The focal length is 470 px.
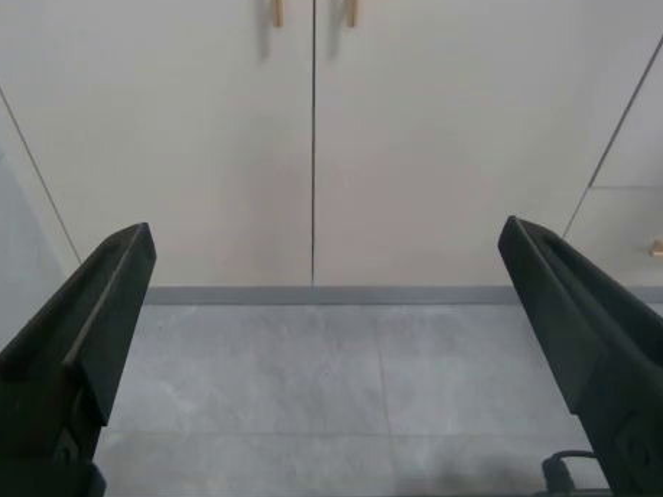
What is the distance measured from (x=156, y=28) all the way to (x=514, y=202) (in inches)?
21.55

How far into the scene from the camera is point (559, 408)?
82.4cm

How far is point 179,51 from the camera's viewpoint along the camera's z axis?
0.539 m

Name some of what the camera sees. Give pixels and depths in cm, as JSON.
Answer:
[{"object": "floor", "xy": [312, 382], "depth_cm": 83.2}]

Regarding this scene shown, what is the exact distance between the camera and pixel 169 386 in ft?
2.644

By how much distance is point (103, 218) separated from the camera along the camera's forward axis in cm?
70.4

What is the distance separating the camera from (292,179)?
0.679 meters

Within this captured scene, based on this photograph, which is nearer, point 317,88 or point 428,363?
point 317,88

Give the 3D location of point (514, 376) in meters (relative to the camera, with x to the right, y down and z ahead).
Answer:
(0.323, 0.228, 0.862)

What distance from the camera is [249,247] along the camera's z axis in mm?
771

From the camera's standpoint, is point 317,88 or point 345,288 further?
point 345,288

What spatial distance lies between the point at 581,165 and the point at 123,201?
2.175 feet

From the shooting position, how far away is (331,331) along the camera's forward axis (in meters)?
0.915

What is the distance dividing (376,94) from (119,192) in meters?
0.392

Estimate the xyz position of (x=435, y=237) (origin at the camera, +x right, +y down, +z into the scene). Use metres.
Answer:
(0.164, -0.018, 0.778)

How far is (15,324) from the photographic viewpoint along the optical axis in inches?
24.89

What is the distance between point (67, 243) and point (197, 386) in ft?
1.072

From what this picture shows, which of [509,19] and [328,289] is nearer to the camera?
[509,19]
